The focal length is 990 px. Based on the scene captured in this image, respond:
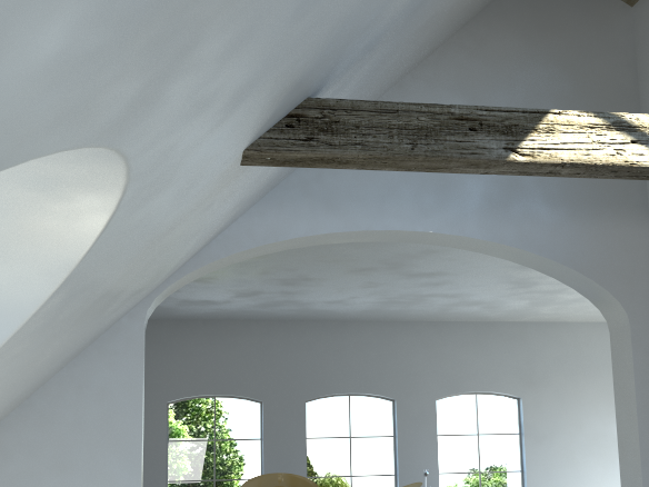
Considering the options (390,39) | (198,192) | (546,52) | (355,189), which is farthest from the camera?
(546,52)

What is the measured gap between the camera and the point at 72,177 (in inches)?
116

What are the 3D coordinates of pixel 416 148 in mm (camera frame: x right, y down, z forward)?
(368, -380, 3955)

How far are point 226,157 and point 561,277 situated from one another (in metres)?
2.50

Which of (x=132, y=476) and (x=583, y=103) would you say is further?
(x=583, y=103)

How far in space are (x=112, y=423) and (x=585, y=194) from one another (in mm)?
2783

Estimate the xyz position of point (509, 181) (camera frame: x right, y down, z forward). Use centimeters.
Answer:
(101, -34, 535)

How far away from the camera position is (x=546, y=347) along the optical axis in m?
10.6

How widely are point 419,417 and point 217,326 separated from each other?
230cm

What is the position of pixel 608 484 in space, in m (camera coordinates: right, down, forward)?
(3.05, 2.58, 10.35)

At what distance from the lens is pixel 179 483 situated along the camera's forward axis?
9.79 metres

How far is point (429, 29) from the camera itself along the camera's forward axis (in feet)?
15.7

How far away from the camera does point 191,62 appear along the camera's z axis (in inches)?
100.0

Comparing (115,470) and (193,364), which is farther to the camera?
(193,364)

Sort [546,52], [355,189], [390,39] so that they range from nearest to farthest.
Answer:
1. [390,39]
2. [355,189]
3. [546,52]

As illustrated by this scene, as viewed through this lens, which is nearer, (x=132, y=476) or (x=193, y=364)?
(x=132, y=476)

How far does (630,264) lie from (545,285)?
3.23 meters

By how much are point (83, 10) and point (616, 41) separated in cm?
443

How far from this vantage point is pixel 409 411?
33.5ft

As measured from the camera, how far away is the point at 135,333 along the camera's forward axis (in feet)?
15.9

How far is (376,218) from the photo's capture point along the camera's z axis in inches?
204

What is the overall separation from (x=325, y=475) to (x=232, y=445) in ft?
3.25

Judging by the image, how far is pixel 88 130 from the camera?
93.6 inches
